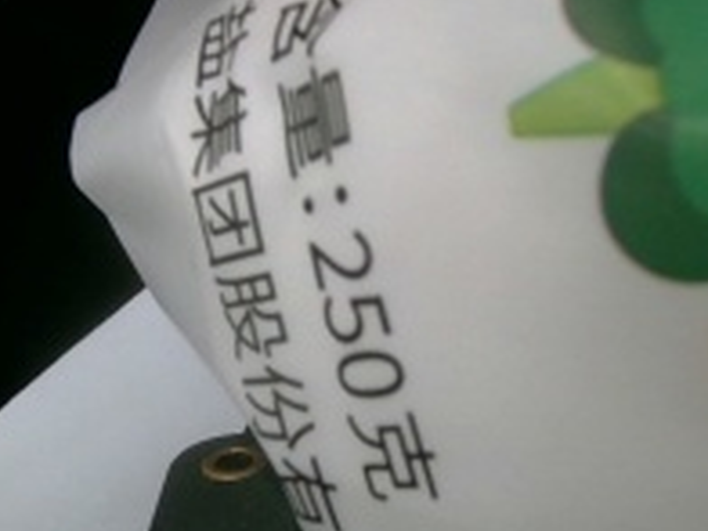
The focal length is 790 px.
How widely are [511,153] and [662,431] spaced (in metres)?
0.022

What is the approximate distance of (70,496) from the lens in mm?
314

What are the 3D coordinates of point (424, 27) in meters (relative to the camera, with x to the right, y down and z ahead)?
(0.005, -0.018, 0.060)

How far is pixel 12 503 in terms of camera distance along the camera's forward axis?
33.4 centimetres

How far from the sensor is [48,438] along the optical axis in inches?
14.14

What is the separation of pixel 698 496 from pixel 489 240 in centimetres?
2.3

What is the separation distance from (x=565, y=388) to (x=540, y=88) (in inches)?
0.85

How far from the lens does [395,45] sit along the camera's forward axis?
0.201 ft

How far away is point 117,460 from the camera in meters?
0.313

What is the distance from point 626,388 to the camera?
53 millimetres

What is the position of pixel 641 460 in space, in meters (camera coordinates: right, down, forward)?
(0.021, 0.014, 0.054)

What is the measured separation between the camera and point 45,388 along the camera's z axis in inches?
15.95

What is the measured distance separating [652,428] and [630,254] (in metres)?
0.012

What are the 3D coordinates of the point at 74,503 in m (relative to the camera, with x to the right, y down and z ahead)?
(-0.106, 0.091, 0.307)

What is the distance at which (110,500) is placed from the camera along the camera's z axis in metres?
0.296

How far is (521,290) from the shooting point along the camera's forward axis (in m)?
0.056
